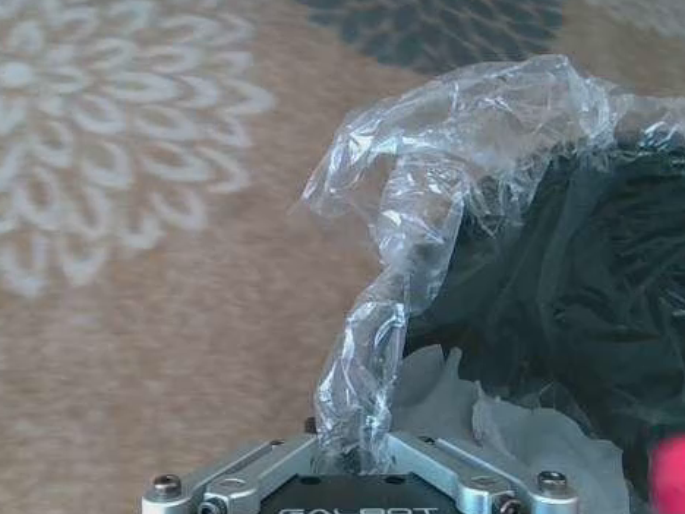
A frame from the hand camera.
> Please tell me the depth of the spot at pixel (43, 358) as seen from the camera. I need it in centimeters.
39.8 centimeters
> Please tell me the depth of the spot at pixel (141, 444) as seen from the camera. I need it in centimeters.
38.7 centimeters
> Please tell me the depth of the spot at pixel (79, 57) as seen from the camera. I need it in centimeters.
53.6 centimeters
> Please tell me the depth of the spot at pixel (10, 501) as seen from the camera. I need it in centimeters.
35.0 centimeters
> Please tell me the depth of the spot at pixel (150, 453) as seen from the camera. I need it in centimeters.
38.6 centimeters
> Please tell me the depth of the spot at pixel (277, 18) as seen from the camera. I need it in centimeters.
62.2 centimeters
